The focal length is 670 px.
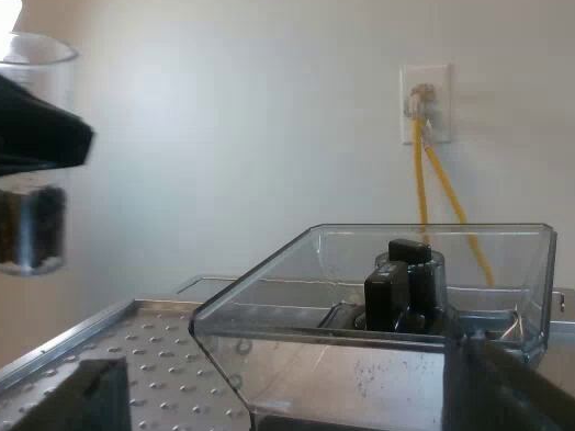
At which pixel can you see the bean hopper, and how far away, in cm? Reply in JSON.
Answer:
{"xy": [387, 297], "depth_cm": 28.7}

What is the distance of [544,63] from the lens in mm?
1008

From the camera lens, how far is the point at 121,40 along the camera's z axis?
4.052ft

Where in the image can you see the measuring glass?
(23, 204)

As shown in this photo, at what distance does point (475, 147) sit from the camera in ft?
3.47

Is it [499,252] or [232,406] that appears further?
[499,252]

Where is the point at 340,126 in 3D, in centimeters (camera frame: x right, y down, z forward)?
(8.8, -14.7, 112.0)

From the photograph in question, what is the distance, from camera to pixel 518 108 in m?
1.03

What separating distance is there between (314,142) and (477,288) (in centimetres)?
78.1

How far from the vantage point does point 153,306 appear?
1.538 feet

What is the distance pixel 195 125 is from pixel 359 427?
39.28 inches

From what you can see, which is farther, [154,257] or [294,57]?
[154,257]

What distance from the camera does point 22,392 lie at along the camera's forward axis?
35.4 centimetres

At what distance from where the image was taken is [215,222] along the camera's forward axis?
48.41 inches

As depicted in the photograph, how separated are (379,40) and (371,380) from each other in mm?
905

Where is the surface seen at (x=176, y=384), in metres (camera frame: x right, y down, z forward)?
(-0.058, 0.088, 0.346)

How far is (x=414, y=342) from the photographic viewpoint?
22.9cm

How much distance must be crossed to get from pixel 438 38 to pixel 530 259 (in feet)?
2.49

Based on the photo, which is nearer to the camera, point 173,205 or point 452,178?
point 452,178
